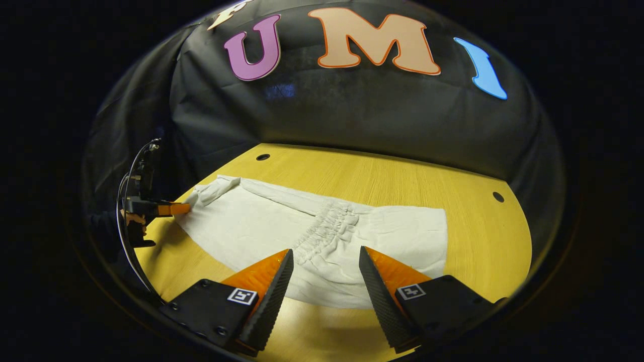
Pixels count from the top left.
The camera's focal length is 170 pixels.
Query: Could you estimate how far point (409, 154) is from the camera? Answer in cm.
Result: 50.9 centimetres
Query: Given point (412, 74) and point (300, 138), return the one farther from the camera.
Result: point (300, 138)
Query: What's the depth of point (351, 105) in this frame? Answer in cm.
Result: 43.5 centimetres
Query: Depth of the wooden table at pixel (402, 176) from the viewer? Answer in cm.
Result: 45.7 centimetres
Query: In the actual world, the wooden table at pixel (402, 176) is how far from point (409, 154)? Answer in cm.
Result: 12.3 centimetres
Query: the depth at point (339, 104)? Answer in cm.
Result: 43.8 centimetres
